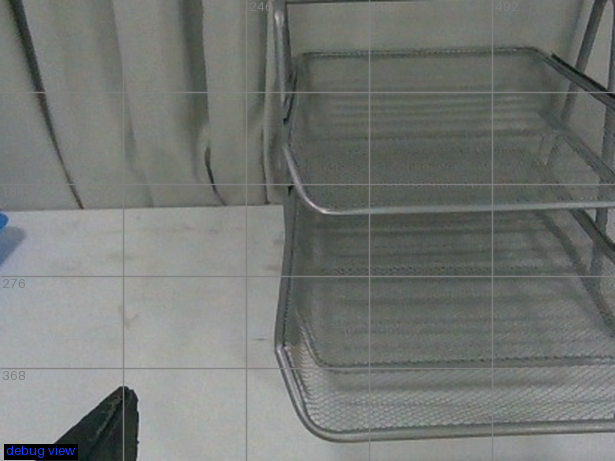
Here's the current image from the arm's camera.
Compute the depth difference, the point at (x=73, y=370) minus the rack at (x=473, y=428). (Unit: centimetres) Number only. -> 20.0
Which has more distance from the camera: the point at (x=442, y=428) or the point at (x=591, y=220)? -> point at (x=591, y=220)
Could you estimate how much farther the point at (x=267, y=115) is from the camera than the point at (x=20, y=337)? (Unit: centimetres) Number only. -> 12.4
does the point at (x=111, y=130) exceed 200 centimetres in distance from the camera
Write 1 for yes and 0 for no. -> 0
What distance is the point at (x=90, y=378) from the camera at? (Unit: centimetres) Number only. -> 49.0
